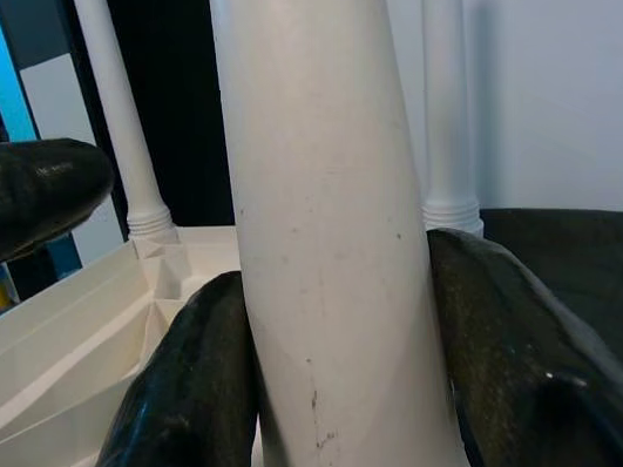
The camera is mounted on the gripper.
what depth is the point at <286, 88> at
Its depth is about 3 in.

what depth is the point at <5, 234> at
Its depth is about 4 in.

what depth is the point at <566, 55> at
Its depth is about 18 in.

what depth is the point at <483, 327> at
Its depth is about 3 in.

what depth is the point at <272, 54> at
Its depth is about 3 in.

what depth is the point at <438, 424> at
Its depth is about 3 in.

